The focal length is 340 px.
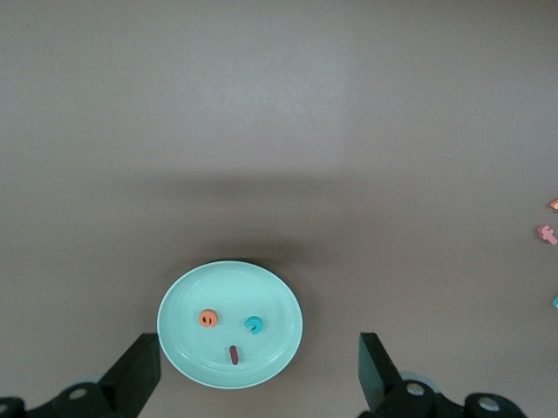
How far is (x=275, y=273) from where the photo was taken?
474 mm

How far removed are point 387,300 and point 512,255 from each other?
0.191 meters

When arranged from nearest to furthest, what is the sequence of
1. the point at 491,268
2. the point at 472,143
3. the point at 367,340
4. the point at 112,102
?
the point at 367,340 < the point at 112,102 < the point at 472,143 < the point at 491,268

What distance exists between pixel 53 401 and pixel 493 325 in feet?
1.889

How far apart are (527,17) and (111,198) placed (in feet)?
1.867

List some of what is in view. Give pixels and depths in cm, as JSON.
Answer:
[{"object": "green plate", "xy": [187, 349], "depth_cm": 48.2}]

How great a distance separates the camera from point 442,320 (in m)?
0.503

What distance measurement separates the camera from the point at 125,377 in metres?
0.117

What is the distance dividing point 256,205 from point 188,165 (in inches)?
4.00

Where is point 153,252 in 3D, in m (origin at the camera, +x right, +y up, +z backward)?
(-0.174, -0.055, -0.458)

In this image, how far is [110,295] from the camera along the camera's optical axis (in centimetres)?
46.9

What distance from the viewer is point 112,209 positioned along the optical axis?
1.449 ft

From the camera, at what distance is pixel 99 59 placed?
40.0 centimetres

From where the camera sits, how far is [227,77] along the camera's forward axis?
0.411m

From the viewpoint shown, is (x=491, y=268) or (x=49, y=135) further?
(x=491, y=268)

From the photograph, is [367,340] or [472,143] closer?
[367,340]

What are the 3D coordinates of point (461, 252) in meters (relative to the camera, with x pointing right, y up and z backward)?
(0.257, -0.057, -0.479)

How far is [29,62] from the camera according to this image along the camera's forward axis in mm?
397
